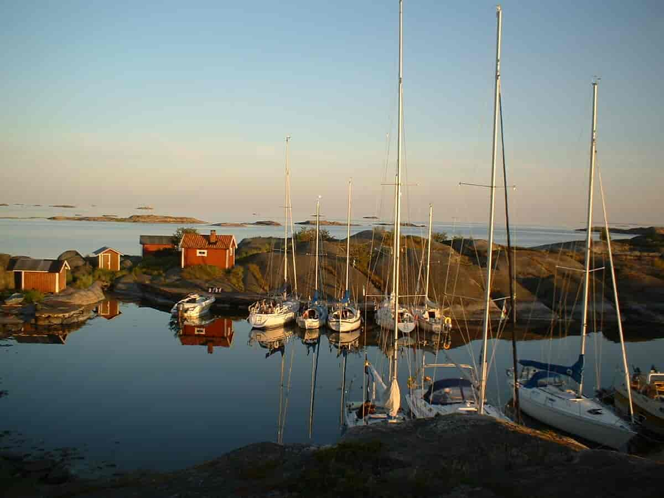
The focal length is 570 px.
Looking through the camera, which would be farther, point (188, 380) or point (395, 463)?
point (188, 380)

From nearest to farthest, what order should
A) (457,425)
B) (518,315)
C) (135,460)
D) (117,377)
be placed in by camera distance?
(457,425)
(135,460)
(117,377)
(518,315)

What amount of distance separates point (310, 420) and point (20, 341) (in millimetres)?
17366

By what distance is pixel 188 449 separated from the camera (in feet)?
52.6

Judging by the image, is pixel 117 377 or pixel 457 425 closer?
pixel 457 425

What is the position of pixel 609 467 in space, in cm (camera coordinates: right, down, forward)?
(445, 350, 914)

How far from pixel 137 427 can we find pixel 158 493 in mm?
7915

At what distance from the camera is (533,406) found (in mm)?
18578

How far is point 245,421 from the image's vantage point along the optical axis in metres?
18.5

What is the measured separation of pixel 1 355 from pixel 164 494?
1902 centimetres

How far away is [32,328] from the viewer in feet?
103

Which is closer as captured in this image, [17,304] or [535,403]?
[535,403]

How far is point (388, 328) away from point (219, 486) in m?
24.4

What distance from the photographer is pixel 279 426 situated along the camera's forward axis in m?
18.2

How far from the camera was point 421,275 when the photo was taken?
1655 inches

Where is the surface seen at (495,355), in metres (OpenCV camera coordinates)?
(8.16, 5.31, 28.45)

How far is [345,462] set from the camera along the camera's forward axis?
31.7 feet

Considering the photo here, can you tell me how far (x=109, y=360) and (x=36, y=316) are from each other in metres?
10.2

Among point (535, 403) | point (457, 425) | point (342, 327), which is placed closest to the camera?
point (457, 425)

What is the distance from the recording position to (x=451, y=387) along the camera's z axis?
57.3 feet

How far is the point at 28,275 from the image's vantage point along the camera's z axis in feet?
127

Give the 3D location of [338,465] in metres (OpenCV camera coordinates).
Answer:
(0.11, 3.60, 9.48)

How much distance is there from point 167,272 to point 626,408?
36853 mm
